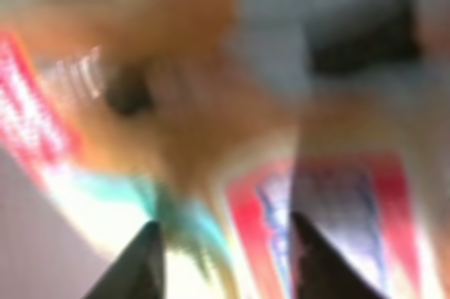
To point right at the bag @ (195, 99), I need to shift 0.5 cm left and 3.2 cm up.
